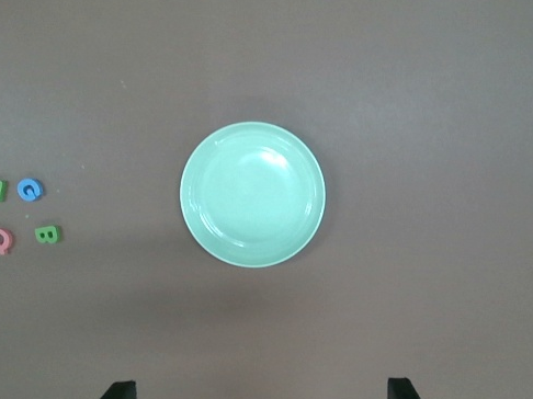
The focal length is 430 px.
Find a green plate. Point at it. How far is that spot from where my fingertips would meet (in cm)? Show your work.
Where the fingertips would meet: pixel (262, 386), depth: about 16.4 cm
Green plate: pixel (252, 185), depth: about 59.7 cm
Ahead = object depth - fingertip depth = 59.7 - 16.4 = 43.3 cm
Right of the fingertips: about -4.3 cm
Down from the fingertips: about -12.5 cm
Total distance = sqrt(ahead^2 + right^2 + down^2) = sqrt(43.3^2 + (-4.3)^2 + (-12.5)^2) = 45.3 cm
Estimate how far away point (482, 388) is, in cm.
64.1
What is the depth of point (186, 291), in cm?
62.5
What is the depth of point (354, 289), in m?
0.621
